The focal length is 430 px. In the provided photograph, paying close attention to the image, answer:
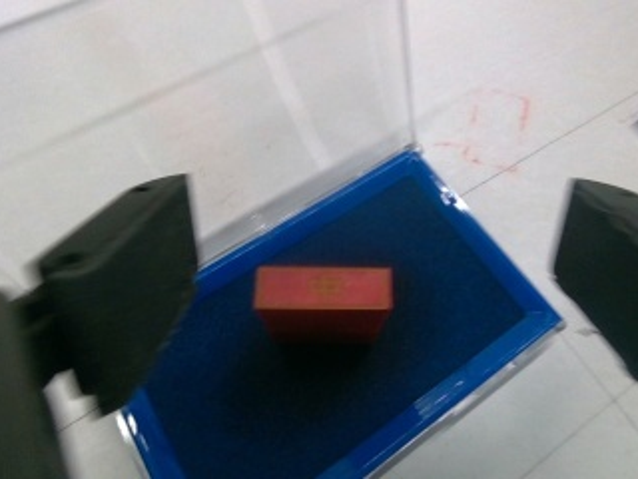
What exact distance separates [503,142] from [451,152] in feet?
0.081

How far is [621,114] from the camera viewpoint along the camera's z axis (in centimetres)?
19.3

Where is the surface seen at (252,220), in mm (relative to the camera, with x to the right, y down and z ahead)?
(-26, -8, 175)

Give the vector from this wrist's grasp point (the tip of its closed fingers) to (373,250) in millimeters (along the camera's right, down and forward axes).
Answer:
(8, 8, 46)

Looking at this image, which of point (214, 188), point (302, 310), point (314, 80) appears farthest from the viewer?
point (314, 80)

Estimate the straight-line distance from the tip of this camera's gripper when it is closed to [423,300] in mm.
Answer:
51

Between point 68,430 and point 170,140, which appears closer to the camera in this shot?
point 68,430

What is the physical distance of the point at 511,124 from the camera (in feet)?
0.630

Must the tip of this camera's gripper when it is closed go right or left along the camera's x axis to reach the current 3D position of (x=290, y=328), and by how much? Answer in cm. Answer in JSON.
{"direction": "left", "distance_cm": 2.0}

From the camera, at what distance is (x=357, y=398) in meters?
0.133

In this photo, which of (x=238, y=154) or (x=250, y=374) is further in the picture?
(x=238, y=154)

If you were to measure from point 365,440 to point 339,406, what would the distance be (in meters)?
0.012

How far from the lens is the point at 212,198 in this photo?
18.0 cm

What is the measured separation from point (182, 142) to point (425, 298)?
4.83 inches

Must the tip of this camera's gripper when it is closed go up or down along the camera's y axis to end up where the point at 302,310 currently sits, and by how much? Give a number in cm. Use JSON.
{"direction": "down", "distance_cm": 2.2}

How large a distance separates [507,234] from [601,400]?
0.067 metres

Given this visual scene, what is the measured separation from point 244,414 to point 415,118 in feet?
0.462

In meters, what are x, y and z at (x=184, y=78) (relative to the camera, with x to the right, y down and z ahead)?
(-0.062, -0.075, 0.206)

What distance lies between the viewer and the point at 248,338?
0.142 meters

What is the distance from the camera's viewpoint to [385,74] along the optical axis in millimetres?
205

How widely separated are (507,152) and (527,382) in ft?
0.319

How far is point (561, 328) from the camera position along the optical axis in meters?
0.140

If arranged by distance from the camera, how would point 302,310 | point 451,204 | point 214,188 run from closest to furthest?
point 302,310 → point 451,204 → point 214,188

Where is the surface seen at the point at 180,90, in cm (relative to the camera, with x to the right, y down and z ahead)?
(-6.3, -6.8, 20.3)

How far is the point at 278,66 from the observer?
208 mm

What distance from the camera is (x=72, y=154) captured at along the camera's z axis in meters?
0.190

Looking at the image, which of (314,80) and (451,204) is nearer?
(451,204)
